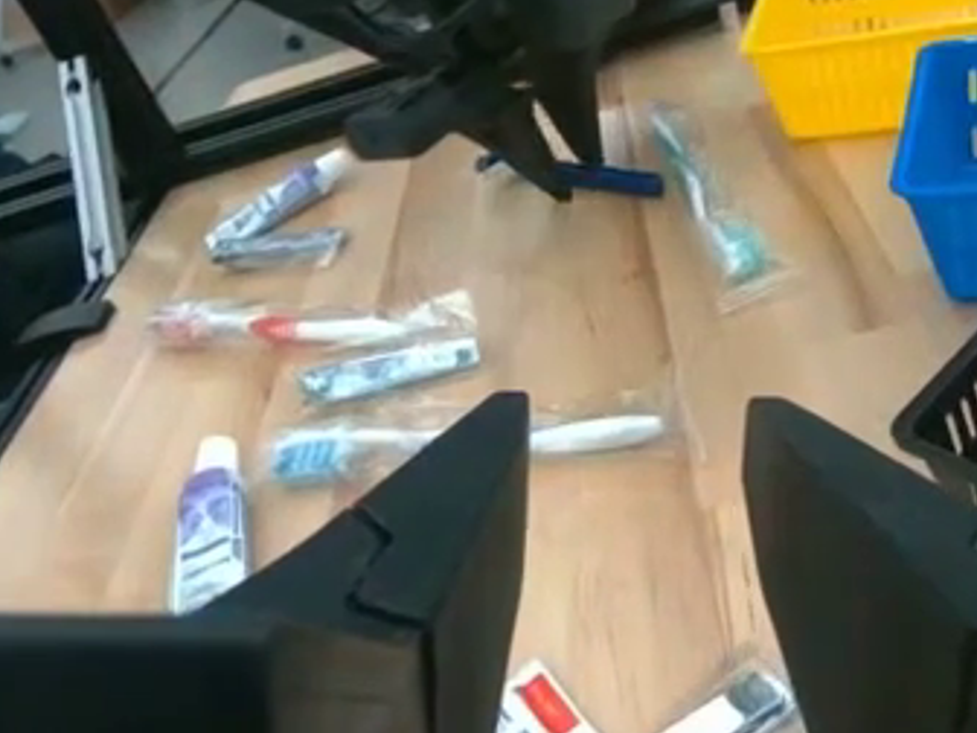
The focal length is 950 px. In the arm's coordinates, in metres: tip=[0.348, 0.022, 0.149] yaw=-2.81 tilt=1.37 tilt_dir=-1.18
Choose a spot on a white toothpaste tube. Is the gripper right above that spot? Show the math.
White toothpaste tube: pixel (213, 542)
Spot straight below the gripper: below the picture
Offset right in the picture ≈ -0.190 m
Offset up in the picture ≈ 0.153 m
Picture right, in the arm's axes = (cos(yaw), sin(yaw)) = (cos(-2.81), sin(-2.81)) = (-0.946, -0.326)
Picture up, in the arm's axes = (-sin(yaw), cos(yaw)) = (0.326, -0.946)
Move = offset right · picture right + offset up · picture up = -0.190 · (-0.946, -0.326) + 0.153 · (0.326, -0.946) = (0.230, -0.083) m
New position = tip + move = (0.348, 0.022) + (0.230, -0.083) = (0.578, -0.061) m
Length of the move = √(0.230² + (-0.083)²) = 0.245 m
Lined up (within 0.02 m)? 0.245 ≥ 0.02, so no
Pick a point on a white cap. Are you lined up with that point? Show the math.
White cap: pixel (213, 449)
Spot straight below the gripper: below the picture
Offset right in the picture ≈ -0.201 m
Offset up in the picture ≈ 0.198 m
Picture right, in the arm's axes = (cos(yaw), sin(yaw)) = (cos(-2.81), sin(-2.81)) = (-0.946, -0.326)
Picture up, in the arm's axes = (-sin(yaw), cos(yaw)) = (0.326, -0.946)
Move = offset right · picture right + offset up · picture up = -0.201 · (-0.946, -0.326) + 0.198 · (0.326, -0.946) = (0.255, -0.122) m
New position = tip + move = (0.348, 0.022) + (0.255, -0.122) = (0.603, -0.100) m
Length of the move = √(0.255² + (-0.122)²) = 0.283 m
Lined up (within 0.02 m)? 0.283 ≥ 0.02, so no
